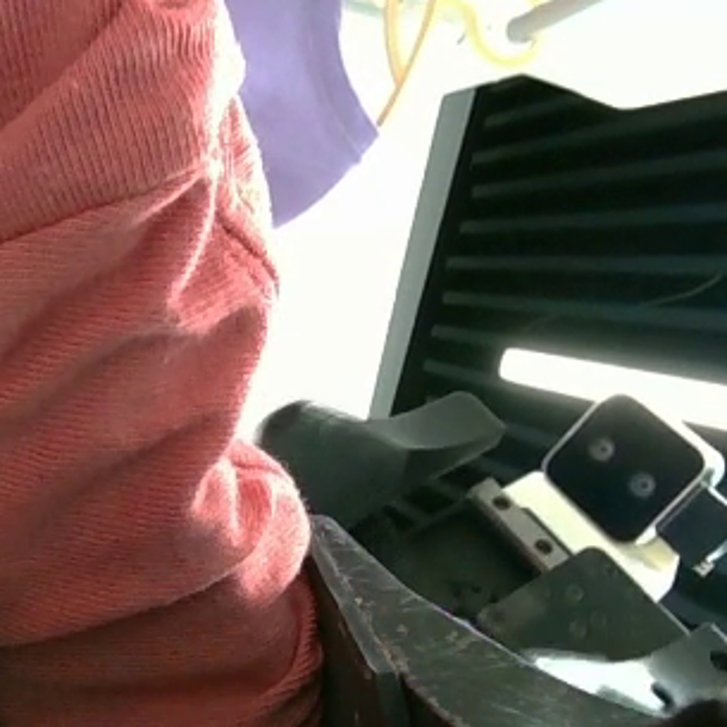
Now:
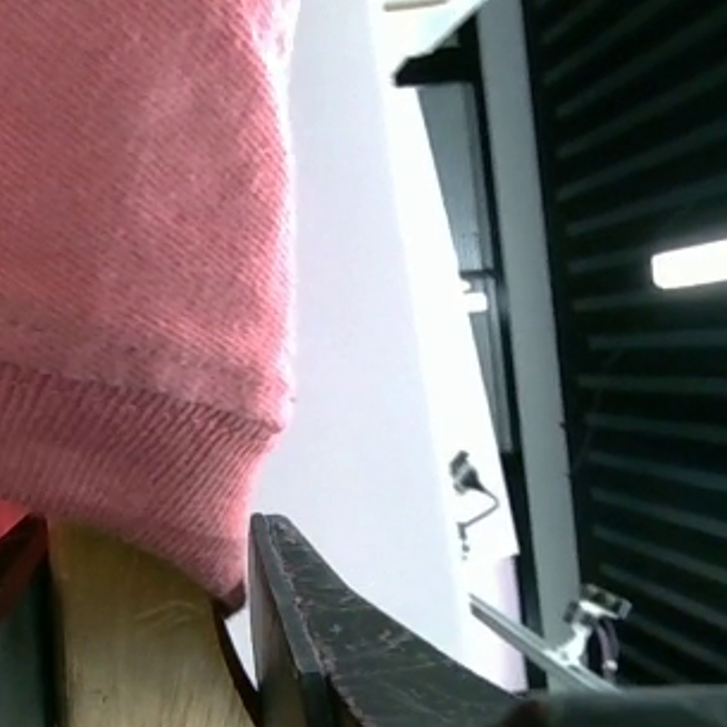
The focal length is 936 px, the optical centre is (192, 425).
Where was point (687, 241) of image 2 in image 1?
[537, 347]
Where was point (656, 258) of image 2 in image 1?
[508, 351]
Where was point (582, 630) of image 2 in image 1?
hidden
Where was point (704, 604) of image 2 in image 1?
hidden
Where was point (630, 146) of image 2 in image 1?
[523, 246]
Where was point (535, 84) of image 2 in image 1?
[464, 157]
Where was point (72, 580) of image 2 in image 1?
moved
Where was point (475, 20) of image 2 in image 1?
hidden
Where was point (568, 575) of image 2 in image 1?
hidden
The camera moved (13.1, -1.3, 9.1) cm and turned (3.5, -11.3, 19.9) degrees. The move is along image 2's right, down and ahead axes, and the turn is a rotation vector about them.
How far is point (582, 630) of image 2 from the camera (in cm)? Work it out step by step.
Same point in image 1: hidden, so can't triangulate
Depth by eye ≈ 152.2 cm
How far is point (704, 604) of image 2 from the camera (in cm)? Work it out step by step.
Same point in image 1: hidden, so can't triangulate
Depth by eye ≈ 313.8 cm
